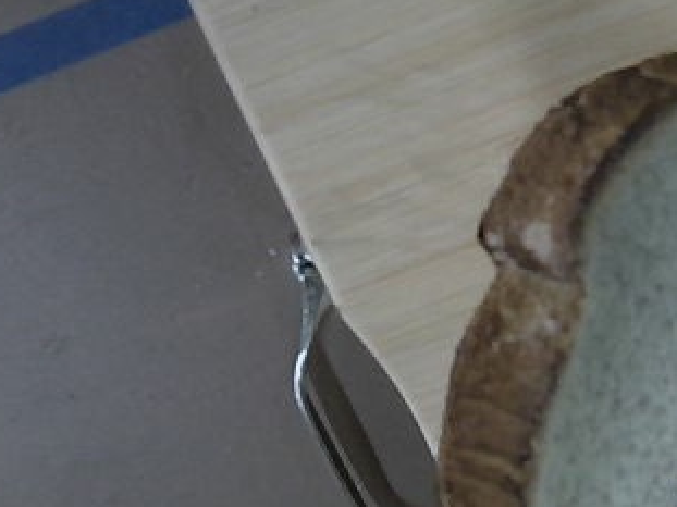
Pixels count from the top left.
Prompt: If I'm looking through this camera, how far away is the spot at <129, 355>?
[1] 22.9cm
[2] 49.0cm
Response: 1

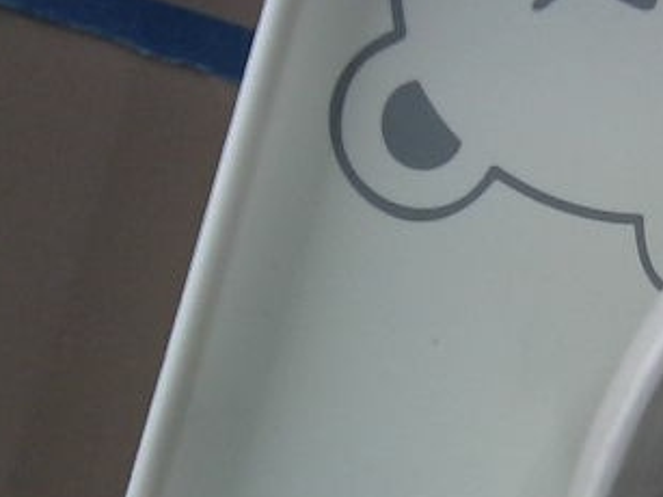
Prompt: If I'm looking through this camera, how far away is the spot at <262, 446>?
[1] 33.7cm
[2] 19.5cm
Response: 2

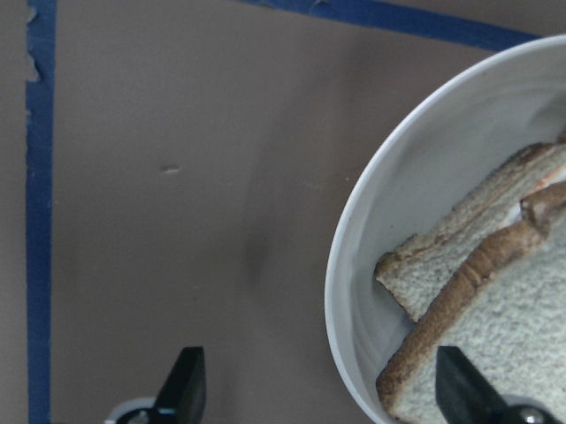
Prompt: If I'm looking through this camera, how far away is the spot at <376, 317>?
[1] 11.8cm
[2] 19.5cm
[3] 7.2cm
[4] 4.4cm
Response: 2

